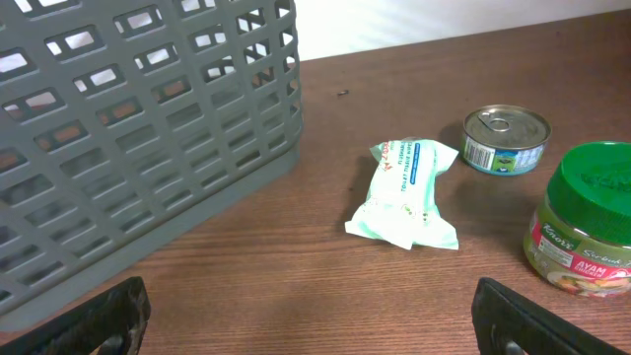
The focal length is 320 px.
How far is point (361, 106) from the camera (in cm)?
44.1
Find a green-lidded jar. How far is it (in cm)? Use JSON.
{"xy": [587, 222], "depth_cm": 17.8}
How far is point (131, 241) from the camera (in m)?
0.280
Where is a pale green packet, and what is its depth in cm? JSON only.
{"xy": [406, 192], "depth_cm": 25.6}
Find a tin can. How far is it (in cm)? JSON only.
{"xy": [505, 139], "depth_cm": 29.9}
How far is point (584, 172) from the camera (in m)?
0.189
